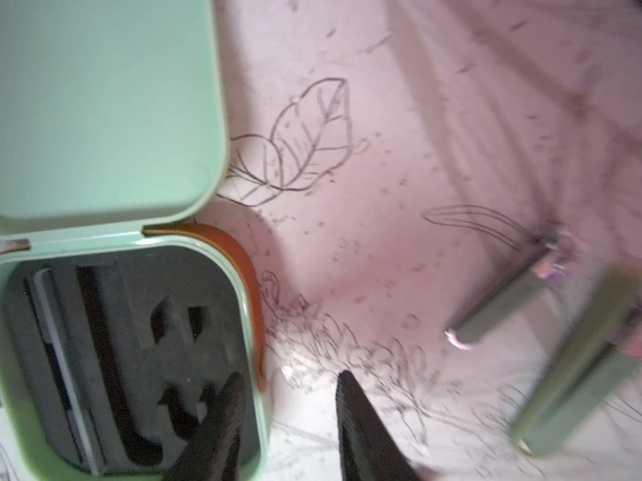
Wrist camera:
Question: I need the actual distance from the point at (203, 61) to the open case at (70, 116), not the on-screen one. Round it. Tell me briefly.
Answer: Somewhere around 5 cm.

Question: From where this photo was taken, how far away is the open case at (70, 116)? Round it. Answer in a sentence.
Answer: It's about 9 cm away.

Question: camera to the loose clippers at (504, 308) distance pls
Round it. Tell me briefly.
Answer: Depth: 11 cm.

